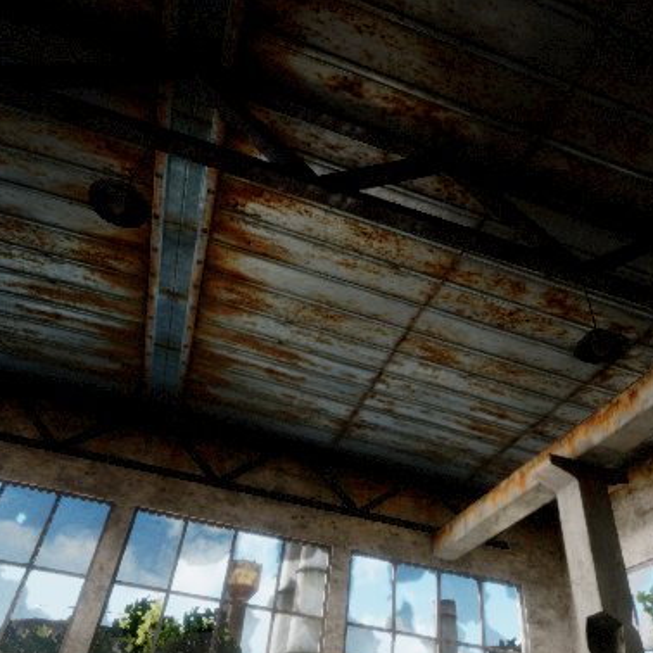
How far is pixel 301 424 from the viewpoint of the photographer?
36.0 feet

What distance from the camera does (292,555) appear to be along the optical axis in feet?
166

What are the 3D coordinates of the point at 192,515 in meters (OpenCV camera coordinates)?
(-2.46, 3.51, 9.93)

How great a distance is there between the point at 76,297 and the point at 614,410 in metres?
8.04

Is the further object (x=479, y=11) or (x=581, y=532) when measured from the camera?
(x=581, y=532)

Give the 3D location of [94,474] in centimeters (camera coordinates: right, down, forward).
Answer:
(-422, 272, 990)

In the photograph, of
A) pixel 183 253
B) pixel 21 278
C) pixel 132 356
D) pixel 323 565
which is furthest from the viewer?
pixel 323 565

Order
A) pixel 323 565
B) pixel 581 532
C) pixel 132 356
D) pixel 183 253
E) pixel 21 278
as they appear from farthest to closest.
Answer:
pixel 323 565, pixel 132 356, pixel 21 278, pixel 183 253, pixel 581 532

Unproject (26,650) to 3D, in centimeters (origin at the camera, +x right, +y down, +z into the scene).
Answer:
(-1130, 1227, 2001)

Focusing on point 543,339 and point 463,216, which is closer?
point 463,216

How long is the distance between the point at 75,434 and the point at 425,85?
8509 millimetres

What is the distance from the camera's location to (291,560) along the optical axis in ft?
164

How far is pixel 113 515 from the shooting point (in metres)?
9.53

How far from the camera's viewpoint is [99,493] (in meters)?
9.72

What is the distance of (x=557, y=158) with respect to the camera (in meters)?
6.25

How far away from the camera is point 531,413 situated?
32.1ft

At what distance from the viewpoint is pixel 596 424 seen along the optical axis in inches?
286

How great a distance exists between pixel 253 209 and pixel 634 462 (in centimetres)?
857

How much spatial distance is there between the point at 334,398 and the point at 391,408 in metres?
1.08

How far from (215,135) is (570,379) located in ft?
21.5

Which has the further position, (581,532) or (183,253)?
(183,253)

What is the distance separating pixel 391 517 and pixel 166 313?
236 inches

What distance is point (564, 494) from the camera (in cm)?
746
